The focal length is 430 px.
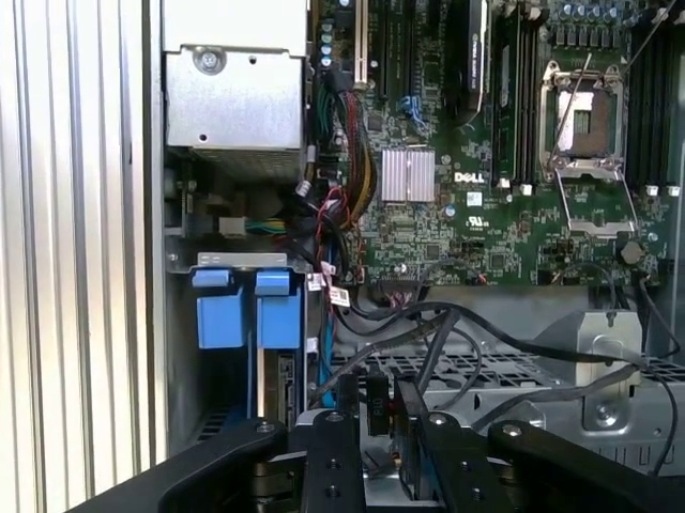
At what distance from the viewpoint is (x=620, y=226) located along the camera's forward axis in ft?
1.131

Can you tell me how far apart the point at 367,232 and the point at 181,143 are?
18.7cm

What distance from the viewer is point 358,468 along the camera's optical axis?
9.1cm

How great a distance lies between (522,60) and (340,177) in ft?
0.591

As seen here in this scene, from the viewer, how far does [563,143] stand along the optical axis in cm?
36.5

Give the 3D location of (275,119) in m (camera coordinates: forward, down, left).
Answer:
(0.201, -0.068, 0.031)

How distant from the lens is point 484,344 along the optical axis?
0.379 metres

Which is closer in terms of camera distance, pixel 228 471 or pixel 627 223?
pixel 228 471

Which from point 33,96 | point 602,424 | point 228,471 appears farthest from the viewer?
point 33,96

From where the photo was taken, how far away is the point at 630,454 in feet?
0.987

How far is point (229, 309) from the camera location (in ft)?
0.699

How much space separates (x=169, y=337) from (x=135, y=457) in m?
0.217

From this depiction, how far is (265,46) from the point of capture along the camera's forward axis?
197mm

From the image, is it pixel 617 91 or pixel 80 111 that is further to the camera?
pixel 617 91

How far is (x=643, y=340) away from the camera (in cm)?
38.9

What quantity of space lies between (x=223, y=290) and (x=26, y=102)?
0.269m

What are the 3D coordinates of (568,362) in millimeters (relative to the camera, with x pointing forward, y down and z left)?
(300, 72, -162)

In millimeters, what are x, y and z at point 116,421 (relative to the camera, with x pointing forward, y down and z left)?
(356, 135, 191)

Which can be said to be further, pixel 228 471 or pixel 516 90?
pixel 516 90

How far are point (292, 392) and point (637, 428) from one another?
0.842ft

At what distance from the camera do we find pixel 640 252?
14.88 inches

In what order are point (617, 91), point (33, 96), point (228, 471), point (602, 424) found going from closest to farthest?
point (228, 471), point (602, 424), point (33, 96), point (617, 91)

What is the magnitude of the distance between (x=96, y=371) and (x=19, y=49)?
10.55 inches
